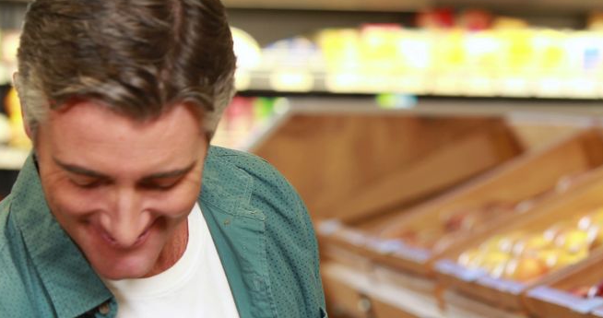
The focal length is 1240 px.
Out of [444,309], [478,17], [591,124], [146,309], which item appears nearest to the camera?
[146,309]

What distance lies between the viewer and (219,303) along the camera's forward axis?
57.0 inches

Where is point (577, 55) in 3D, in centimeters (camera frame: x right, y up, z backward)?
(146, 55, -650)

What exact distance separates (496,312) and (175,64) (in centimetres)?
186

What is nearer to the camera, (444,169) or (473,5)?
(444,169)

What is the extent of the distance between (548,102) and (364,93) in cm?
100

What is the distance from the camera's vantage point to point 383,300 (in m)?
3.55

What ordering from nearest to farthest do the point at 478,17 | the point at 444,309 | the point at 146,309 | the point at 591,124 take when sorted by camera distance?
the point at 146,309 < the point at 444,309 < the point at 591,124 < the point at 478,17

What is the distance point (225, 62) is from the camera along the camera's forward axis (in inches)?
49.1

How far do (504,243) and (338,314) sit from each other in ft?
3.71

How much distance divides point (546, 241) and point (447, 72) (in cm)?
339

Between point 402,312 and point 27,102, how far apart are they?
2.28m

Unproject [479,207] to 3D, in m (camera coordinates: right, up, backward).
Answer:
(0.57, -0.16, -3.95)

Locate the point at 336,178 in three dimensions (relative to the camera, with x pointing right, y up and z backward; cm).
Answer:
(13, -7, -456)

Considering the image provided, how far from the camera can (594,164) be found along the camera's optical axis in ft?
13.0

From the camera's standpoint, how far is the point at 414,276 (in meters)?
3.47

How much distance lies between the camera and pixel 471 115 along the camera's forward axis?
455 centimetres

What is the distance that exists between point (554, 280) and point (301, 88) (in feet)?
12.9

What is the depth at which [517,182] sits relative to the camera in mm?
4004

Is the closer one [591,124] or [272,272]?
[272,272]

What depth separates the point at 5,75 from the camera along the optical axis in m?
6.35

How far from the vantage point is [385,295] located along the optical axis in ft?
11.7

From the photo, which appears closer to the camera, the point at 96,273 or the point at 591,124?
the point at 96,273
